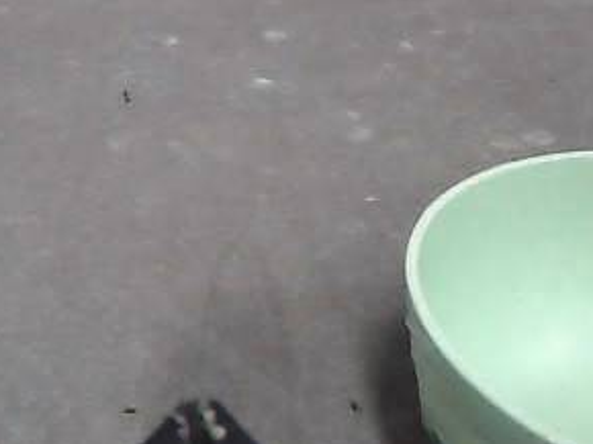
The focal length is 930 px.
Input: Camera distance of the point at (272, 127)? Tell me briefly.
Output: The point at (272, 127) sits about 0.491 m away.
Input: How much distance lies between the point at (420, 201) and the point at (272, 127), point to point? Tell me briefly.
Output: 0.100 m or so.
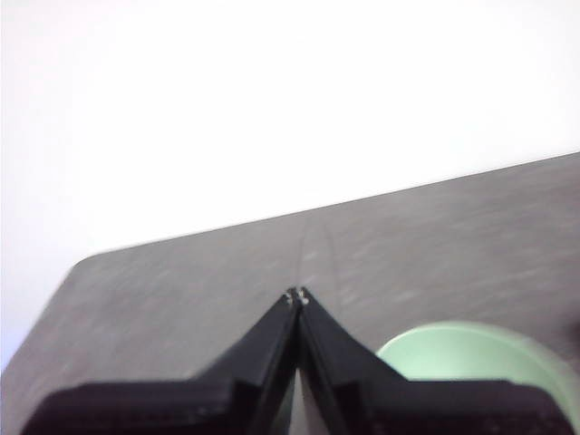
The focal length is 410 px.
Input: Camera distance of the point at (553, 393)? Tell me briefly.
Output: The point at (553, 393) sits about 0.307 m away.
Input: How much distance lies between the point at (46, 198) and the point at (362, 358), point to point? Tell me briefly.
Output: 0.841 m or so.
